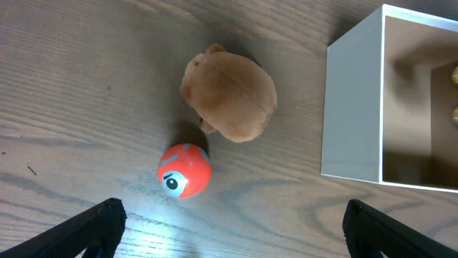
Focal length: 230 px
farther object (the eye at (174, 179) | the box at (390, 131)) - The box.
the brown plush toy at (227, 87) width across - 10.1 centimeters.
the orange ball at (184, 167) breadth - 5.5 centimeters.
width of the eye at (174, 179) - 2.6 centimeters.
viewer distance to the brown plush toy at (227, 87) - 22.7 centimeters.
